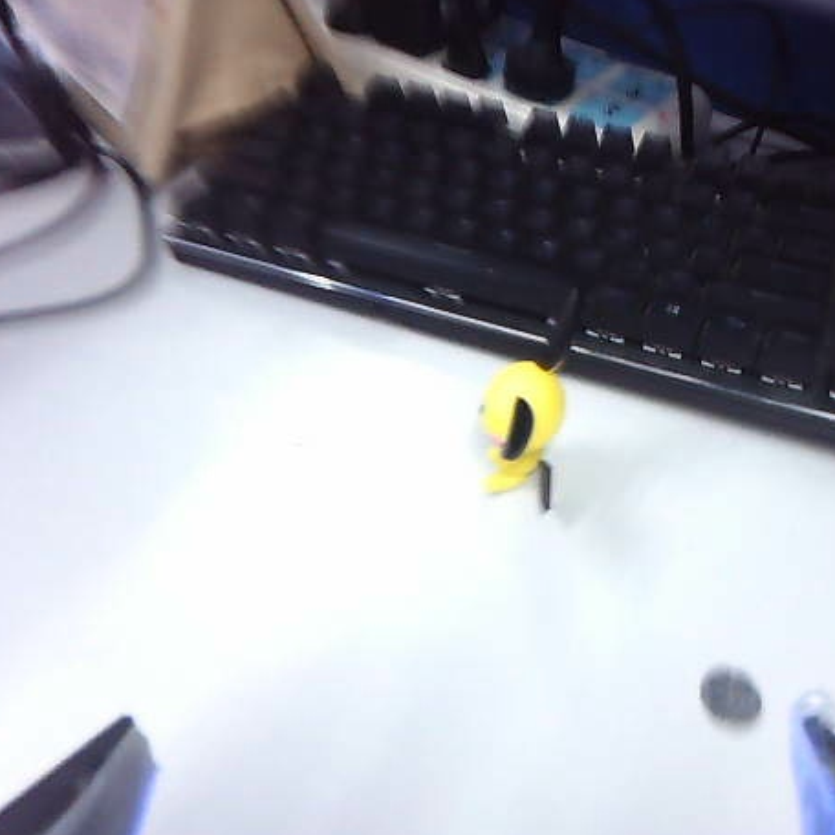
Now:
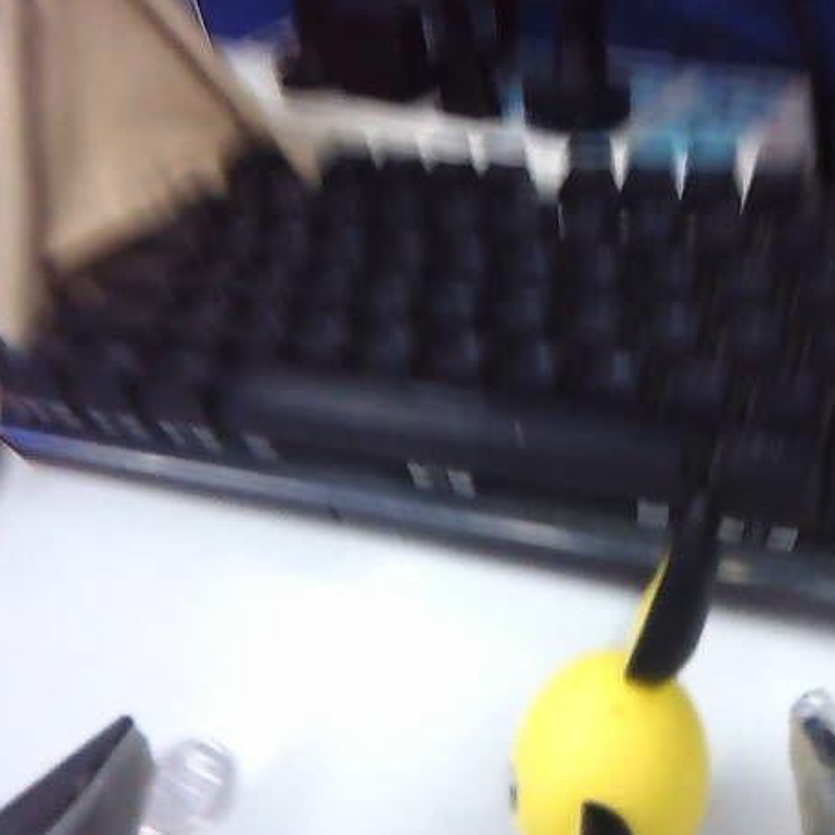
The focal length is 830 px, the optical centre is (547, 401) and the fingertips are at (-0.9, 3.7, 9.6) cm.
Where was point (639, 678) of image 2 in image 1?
[544, 365]
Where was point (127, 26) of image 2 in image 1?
out of view
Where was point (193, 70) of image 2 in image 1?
[288, 14]
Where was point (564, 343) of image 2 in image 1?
[519, 230]
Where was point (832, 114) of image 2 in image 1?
[691, 118]
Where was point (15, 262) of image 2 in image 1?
[164, 132]
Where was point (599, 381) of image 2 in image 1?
[536, 252]
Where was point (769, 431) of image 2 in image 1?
[620, 286]
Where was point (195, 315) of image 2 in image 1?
[297, 185]
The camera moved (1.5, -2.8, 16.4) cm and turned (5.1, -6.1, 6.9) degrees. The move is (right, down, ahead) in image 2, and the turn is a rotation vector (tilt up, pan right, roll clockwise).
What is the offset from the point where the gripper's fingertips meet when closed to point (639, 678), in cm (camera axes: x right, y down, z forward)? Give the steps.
Match in image 1: (544, 365)
Lens distortion: small
Without the rotation = (544, 365) rotated by (-5.1, 6.1, -6.9) degrees = (633, 434)
Parallax in y = 434 - 678 = -244 px
Pixels from centre = 434 - 401 = 33 px
Depth = (focal length · move down - pixels from centre · move ahead) / parallax = (830 · (-2.8) - 33 · 16.4) / (-244) = (-2324 - 541.2) / (-244) = -2865.2 / (-244) = 11.7 cm
Right of the camera = (x - centre x) · depth / focal length = (639 - 547) · 11.7 / 830 = 1.3 cm
Down from the camera = (y - centre y) · depth / focal length = (678 - 401) · 11.7 / 830 = 3.9 cm
Offset = (right, down, depth) - fingertips = (1.3, 3.9, 11.7) - (-0.9, 3.7, 9.6) = (2.2, 0.2, 2.1) cm
Would the fingertips close on that exact spot? no
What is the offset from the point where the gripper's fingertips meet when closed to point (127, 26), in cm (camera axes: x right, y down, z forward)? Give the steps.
Match in image 1: out of view, so can't triangulate
Estimated depth ≈ 25.5 cm
Right of the camera = (x - centre x) · depth / focal length = (127 - 547) · 25.5 / 830 = -12.9 cm
Down from the camera = (y - centre y) · depth / focal length = (26 - 401) · 25.5 / 830 = -11.5 cm
Offset = (right, down, depth) - fingertips = (-12.9, -11.5, 25.5) - (-0.9, 3.7, 9.6) = (-12.0, -15.2, 15.9) cm
Would the fingertips close on that exact spot? no
